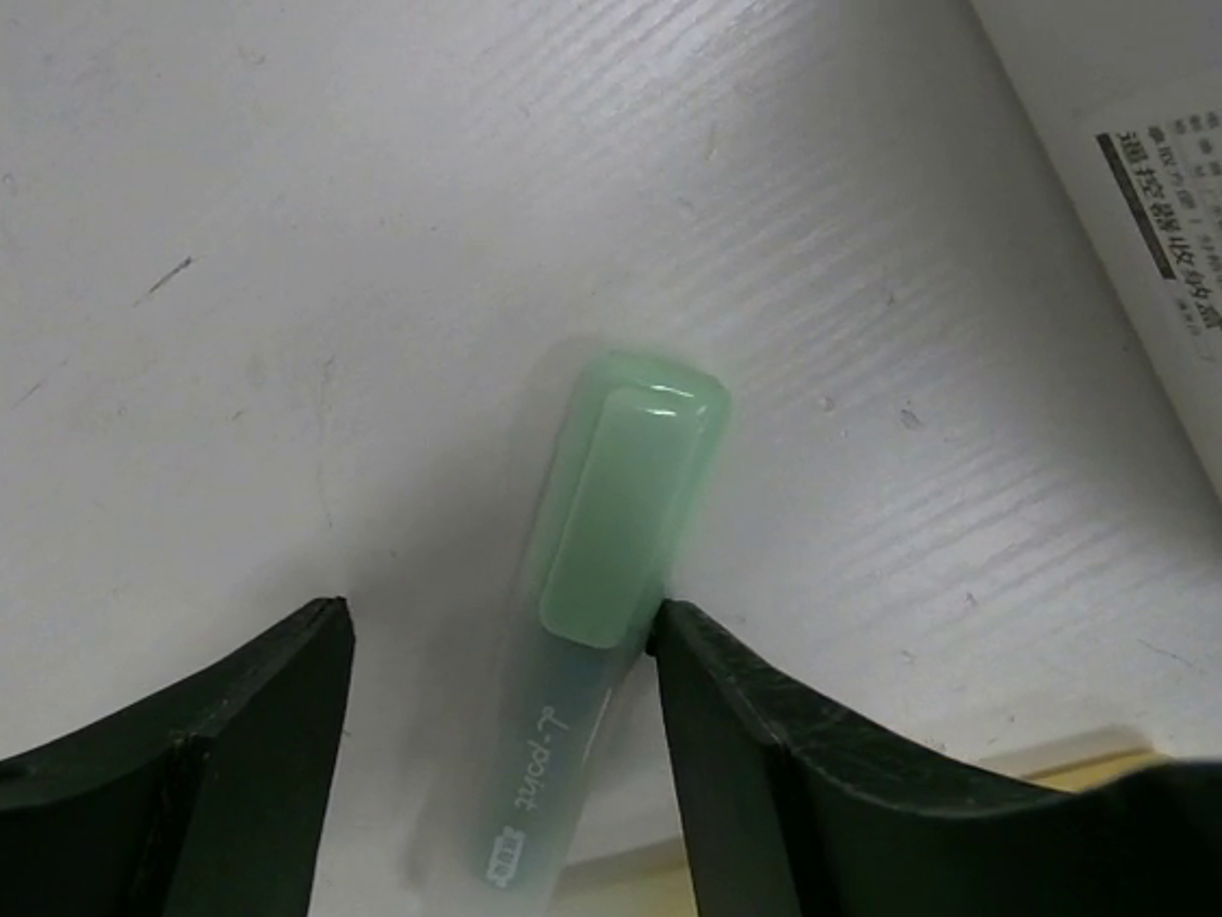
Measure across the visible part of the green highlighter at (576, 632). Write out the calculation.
Actual size ~ 2.3 cm
Endpoints: (514, 611), (639, 653)
Size in pixels = sqrt((639 - 514)**2 + (653 - 611)**2) = 132 px
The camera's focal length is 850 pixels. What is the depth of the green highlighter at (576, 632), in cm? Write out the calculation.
Depth = focal length * actual size / size in pixels = 850 * 2.3 / 132 = 14.8 cm
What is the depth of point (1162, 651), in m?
0.143
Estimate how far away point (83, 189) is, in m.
0.138
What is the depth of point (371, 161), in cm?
13.2
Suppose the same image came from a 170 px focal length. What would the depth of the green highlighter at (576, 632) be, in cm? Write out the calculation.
Depth = focal length * actual size / size in pixels = 170 * 2.3 / 132 = 3.0 cm
